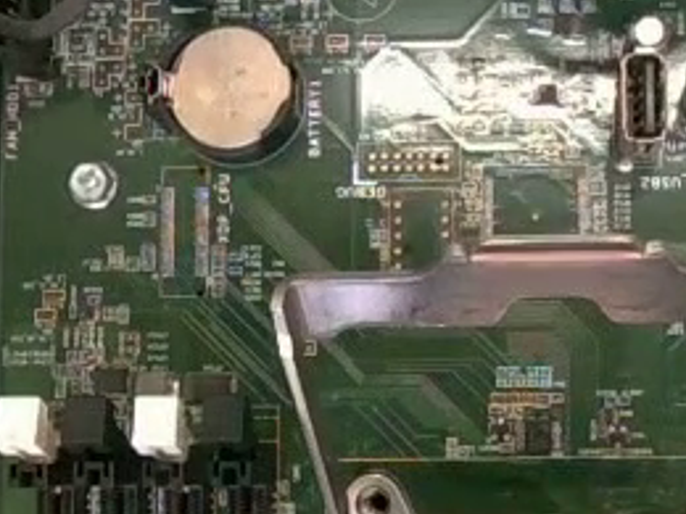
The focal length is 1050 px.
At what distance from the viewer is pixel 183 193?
179mm

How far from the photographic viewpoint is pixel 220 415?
0.16 metres

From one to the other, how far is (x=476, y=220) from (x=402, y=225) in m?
0.01

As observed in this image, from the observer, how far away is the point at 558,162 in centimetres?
16.9

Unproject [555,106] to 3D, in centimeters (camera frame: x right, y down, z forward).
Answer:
(3.4, -2.4, 17.1)

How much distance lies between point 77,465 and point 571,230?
0.09m

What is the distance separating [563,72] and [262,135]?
49 mm

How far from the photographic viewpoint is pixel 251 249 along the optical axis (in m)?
0.17

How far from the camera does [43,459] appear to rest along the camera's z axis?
6.37 inches

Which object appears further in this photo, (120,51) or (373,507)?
(120,51)

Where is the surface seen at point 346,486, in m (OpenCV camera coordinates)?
(0.001, 0.036, 0.165)

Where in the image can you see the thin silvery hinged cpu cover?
(560, 288)

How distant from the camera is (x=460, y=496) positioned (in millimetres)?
162

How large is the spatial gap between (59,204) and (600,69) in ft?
0.30

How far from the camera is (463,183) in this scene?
171 millimetres

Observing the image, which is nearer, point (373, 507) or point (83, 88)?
point (373, 507)

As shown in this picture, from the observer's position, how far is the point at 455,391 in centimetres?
16.5
